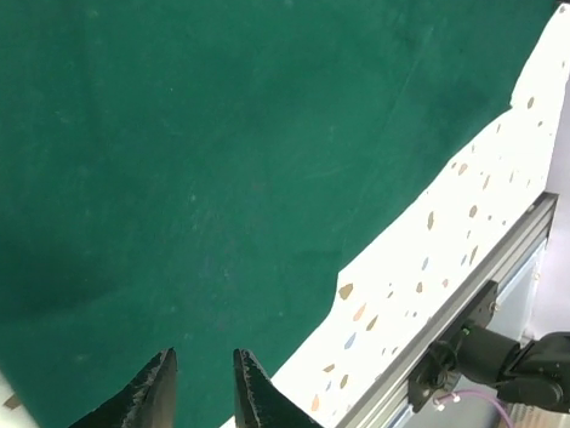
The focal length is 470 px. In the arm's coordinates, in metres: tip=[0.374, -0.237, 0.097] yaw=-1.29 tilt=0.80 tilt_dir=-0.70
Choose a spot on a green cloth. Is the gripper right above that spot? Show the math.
Green cloth: at (129, 170)
Going straight down, the gripper lands at: (87, 272)
Gap right in the picture ~ 0.023 m
Gap up in the picture ~ 0.041 m
Picture right, in the arm's axes = (cos(yaw), sin(yaw)) = (cos(-1.29), sin(-1.29)) = (0.277, -0.961)
Picture up, in the arm's axes = (-sin(yaw), cos(yaw)) = (0.961, 0.277)
Move = gap right * picture right + gap up * picture up = 0.023 * (0.277, -0.961) + 0.041 * (0.961, 0.277) = (0.046, -0.011) m
Target = tip + move = (0.374, -0.237) + (0.046, -0.011) = (0.420, -0.248) m
Length of the move = sqrt(0.046**2 + (-0.011)**2) = 0.047 m
Lined up (within 0.02 m)? 0.047 >= 0.02, so no
